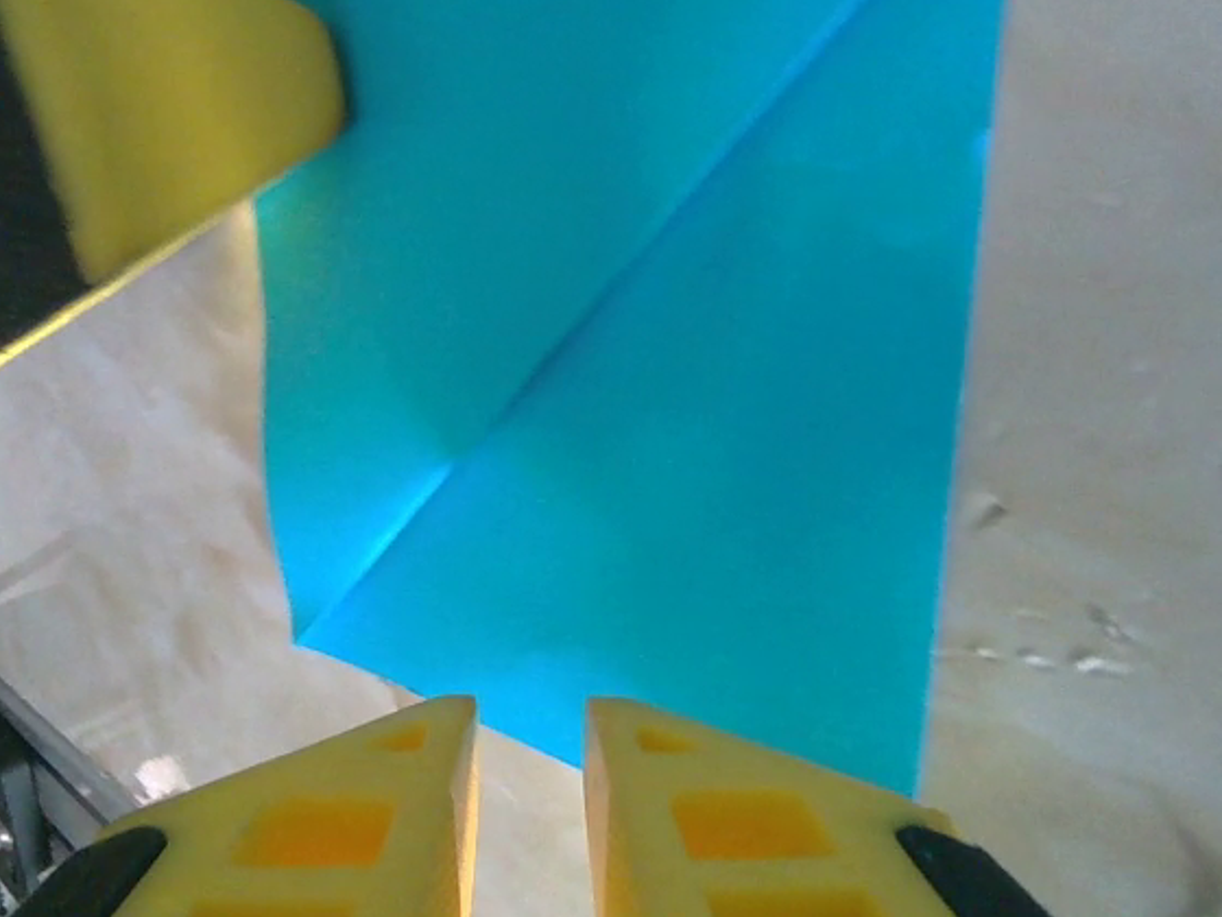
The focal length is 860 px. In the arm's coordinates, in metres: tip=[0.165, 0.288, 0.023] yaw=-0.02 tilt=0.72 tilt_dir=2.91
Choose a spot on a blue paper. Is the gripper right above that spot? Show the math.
Blue paper: pixel (618, 280)
Spot straight below the gripper: (609, 680)
Error right in the picture ≈ 0.000 m
Error up in the picture ≈ 0.048 m
Picture right, in the arm's axes = (cos(yaw), sin(yaw)) = (cos(-0.02), sin(-0.02)) = (1.000, -0.020)
Picture up, in the arm's axes = (-sin(yaw), cos(yaw)) = (0.020, 1.000)
Move = error right · picture right + error up · picture up = 0.000 · (1.000, -0.020) + 0.048 · (0.020, 1.000) = (0.001, 0.048) m
Target = tip + move = (0.165, 0.288) + (0.001, 0.048) = (0.166, 0.336) m
Distance to move = √(0.001² + 0.048²) = 0.048 m
Lined up (within 0.02 m)? 0.048 ≥ 0.02, so no
